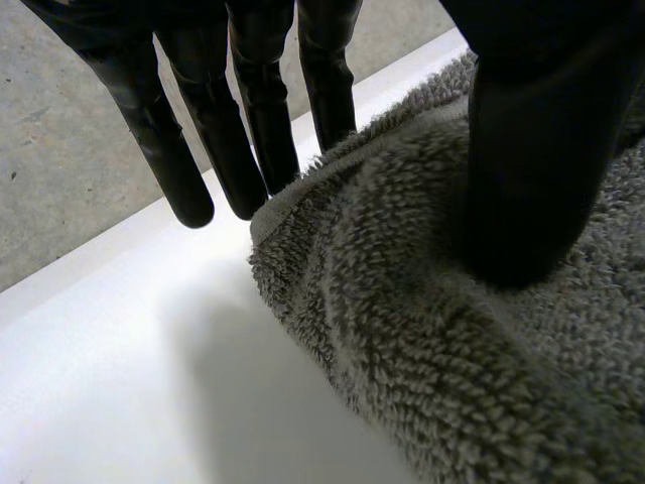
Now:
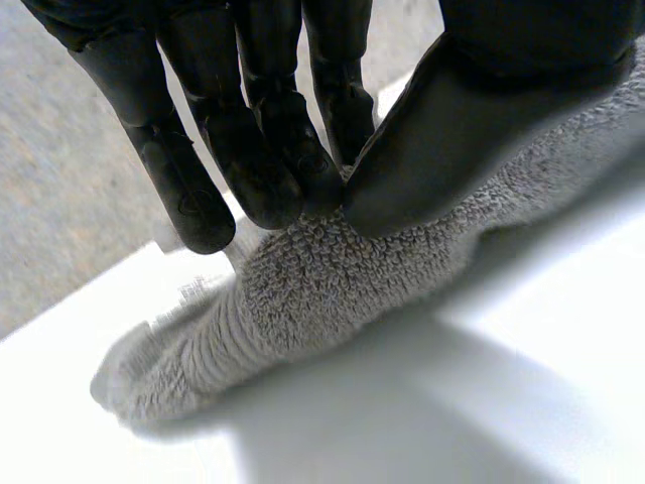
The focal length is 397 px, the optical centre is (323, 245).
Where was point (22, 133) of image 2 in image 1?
out of view
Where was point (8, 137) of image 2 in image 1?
out of view
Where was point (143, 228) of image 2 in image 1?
[56, 235]
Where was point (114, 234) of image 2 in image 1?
[14, 243]
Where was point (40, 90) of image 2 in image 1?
out of view
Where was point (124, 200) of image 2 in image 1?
[29, 198]
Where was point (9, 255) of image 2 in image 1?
out of view
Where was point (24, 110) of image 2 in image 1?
out of view
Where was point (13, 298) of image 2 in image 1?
out of view
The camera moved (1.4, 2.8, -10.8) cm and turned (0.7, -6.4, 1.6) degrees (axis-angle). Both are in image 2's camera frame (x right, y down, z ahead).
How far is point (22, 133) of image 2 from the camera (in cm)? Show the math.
Match in image 1: out of view, so can't triangulate
Depth ≈ 50.8 cm
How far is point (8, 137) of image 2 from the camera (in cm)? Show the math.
Match in image 1: out of view, so can't triangulate
Depth ≈ 50.2 cm
